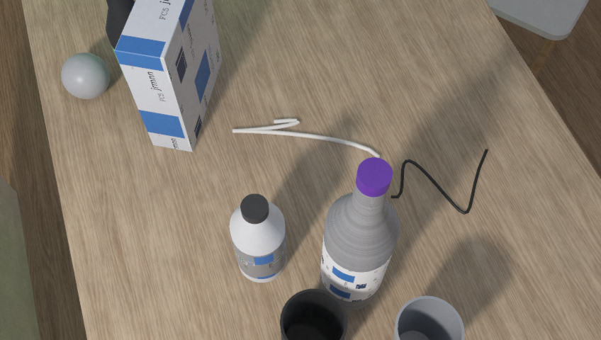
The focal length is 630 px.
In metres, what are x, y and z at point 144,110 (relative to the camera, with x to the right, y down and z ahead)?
(-0.200, -0.077, 0.804)

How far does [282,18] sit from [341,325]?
51.7 cm

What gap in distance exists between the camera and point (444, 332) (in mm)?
714

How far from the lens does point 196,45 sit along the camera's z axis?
0.809 m

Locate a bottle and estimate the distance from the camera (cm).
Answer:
(259,239), 68.4 cm

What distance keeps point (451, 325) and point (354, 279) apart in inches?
4.87

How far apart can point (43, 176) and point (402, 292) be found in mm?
1344

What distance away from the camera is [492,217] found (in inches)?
32.99

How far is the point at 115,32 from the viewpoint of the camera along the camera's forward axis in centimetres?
78.8

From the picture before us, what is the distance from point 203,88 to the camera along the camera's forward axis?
876 millimetres

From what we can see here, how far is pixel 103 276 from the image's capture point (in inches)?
31.43

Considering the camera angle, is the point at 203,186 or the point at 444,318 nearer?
the point at 444,318

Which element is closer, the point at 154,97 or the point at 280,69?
the point at 154,97

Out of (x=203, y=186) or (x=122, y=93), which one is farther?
(x=122, y=93)

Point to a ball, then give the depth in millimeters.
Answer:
(85, 76), 871 millimeters

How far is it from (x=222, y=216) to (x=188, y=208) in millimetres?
48

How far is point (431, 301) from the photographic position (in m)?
0.685

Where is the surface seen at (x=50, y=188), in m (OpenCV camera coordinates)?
(-0.714, 0.054, 1.787)

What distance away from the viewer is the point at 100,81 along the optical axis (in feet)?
2.908
